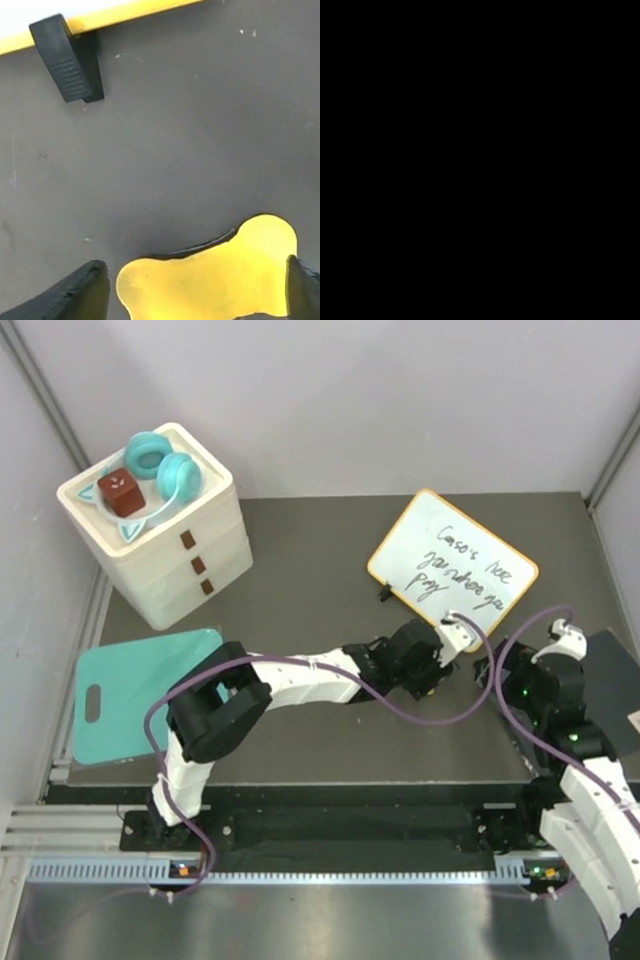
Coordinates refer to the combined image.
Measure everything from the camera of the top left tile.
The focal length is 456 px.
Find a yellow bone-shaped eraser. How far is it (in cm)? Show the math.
Position in the image: (204, 299)
Opposite edges: (130, 317), (288, 260)
Span in the image = √((288 - 130)² + (317 - 260)²) = 168 px
Actual span ≈ 6.4 cm
Distance from the camera = focal length × actual span / span in the image = 456 × 6.4 / 168 = 17.4 cm
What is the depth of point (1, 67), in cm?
20.4
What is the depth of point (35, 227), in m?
0.202
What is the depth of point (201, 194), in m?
0.190
